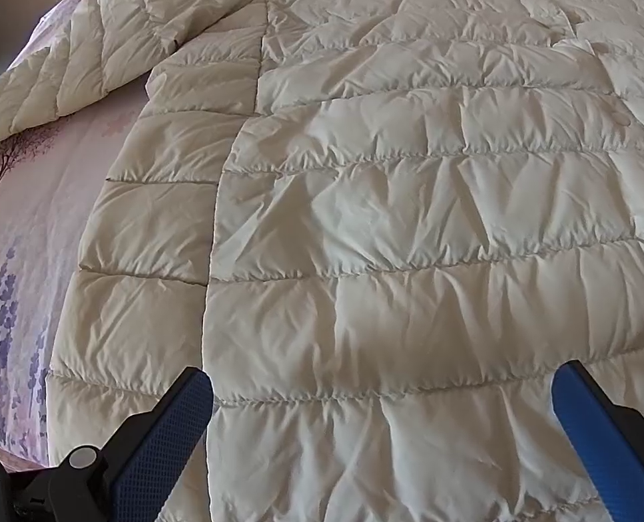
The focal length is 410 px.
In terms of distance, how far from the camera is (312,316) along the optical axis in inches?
5.55

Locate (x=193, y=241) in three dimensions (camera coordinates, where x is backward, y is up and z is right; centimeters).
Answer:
(-16.5, 0.8, -5.4)

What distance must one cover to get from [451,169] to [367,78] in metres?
0.070

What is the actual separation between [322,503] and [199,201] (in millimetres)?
128

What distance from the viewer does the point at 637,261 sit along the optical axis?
12.2 cm

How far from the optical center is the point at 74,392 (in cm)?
14.1

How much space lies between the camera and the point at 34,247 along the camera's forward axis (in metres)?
0.204

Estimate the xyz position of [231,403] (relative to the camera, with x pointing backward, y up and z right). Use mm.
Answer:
(-132, -48, -32)

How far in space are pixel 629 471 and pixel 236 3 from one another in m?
0.321

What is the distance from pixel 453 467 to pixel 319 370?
0.173 feet

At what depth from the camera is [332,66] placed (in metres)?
0.197

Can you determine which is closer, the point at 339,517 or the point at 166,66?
the point at 339,517

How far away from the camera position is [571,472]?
0.098 m

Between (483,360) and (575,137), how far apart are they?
0.364 feet

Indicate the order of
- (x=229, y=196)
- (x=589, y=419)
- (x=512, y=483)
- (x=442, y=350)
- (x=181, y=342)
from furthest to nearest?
(x=229, y=196)
(x=181, y=342)
(x=442, y=350)
(x=512, y=483)
(x=589, y=419)

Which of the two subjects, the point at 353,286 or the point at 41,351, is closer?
the point at 353,286

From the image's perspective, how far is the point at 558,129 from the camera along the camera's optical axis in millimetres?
155

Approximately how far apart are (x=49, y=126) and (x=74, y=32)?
0.313ft

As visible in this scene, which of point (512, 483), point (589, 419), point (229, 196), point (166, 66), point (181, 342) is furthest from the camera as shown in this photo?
point (166, 66)

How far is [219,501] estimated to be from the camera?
117 millimetres

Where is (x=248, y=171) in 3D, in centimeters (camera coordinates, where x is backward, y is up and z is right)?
(-17.4, 3.9, -3.2)

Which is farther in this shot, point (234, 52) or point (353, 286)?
point (234, 52)

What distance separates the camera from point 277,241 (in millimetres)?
156
